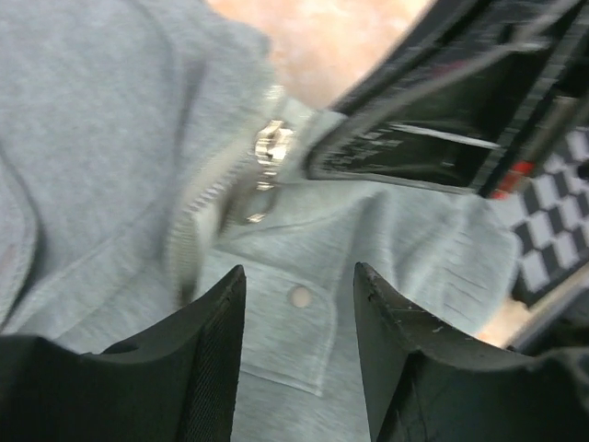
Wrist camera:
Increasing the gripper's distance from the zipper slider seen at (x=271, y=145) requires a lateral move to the right.
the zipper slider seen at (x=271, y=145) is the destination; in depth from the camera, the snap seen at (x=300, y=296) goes closer
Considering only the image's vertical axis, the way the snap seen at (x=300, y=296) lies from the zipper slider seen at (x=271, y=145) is down.
